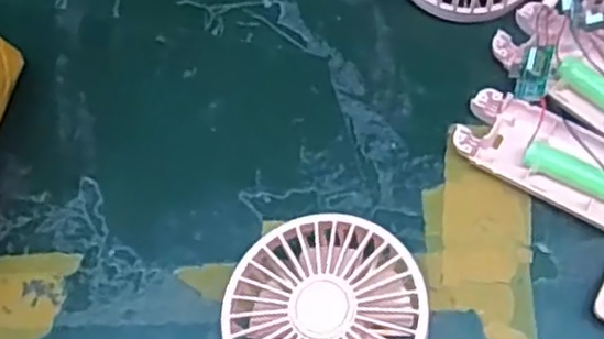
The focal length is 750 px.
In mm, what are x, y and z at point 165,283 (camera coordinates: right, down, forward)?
(-66, 56, 380)

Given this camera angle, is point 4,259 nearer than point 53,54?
Yes

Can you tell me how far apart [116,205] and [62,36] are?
0.113 metres

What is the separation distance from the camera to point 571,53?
391 mm

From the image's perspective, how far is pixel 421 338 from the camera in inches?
12.19

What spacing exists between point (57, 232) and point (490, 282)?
21.8 centimetres

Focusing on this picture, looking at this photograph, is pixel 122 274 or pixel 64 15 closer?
pixel 122 274

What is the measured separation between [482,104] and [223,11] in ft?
0.524

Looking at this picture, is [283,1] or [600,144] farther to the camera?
[283,1]

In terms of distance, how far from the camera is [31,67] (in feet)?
1.421

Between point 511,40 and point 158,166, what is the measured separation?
0.658 feet

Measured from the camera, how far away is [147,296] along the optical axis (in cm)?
37.8

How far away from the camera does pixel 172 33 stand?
17.21 inches

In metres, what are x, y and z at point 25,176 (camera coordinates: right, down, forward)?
(-0.143, 0.003, 0.408)

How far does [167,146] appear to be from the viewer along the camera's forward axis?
40.8 cm

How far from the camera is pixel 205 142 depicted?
408 mm

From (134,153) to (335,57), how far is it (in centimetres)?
12.1

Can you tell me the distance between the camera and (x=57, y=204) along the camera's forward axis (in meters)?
0.400

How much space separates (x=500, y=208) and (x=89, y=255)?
20.8 centimetres

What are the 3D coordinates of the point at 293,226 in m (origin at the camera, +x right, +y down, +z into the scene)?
(-0.003, 0.025, 0.340)

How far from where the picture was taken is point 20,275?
387 millimetres
